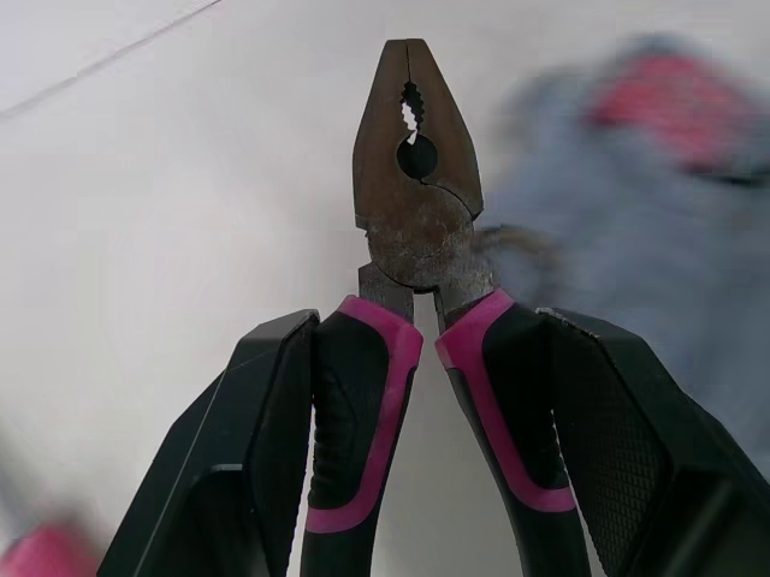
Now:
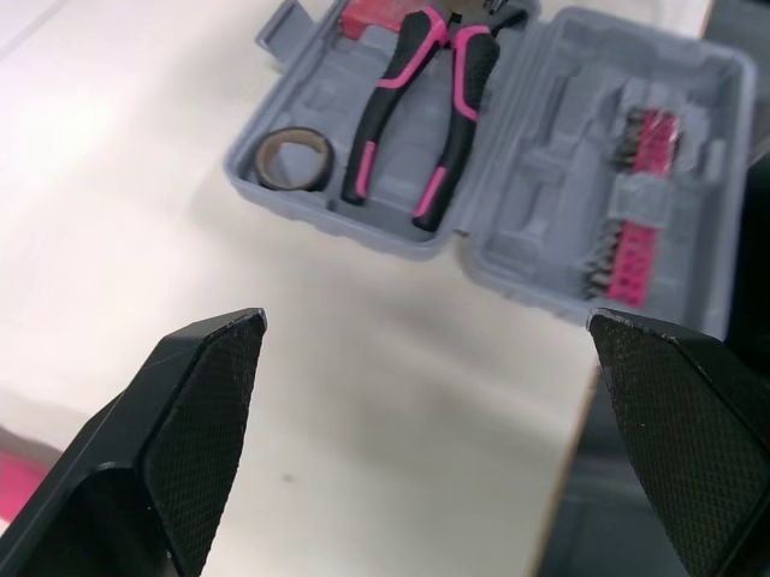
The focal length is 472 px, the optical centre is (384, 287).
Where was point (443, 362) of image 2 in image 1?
out of view
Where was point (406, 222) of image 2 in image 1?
hidden
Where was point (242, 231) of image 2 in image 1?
hidden
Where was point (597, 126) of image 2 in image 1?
out of view
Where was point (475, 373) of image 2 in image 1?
out of view
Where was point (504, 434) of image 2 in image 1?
out of view
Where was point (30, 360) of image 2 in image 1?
[120, 434]
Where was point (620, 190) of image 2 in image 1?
out of view
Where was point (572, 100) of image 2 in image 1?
out of view
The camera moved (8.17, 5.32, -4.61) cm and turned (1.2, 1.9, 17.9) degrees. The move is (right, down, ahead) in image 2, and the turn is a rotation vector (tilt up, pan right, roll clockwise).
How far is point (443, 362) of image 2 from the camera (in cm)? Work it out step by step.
Same point in image 1: out of view, so can't triangulate
Depth ~ 21.2 cm
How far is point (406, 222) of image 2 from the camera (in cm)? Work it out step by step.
Same point in image 1: hidden, so can't triangulate
Depth ~ 23.5 cm
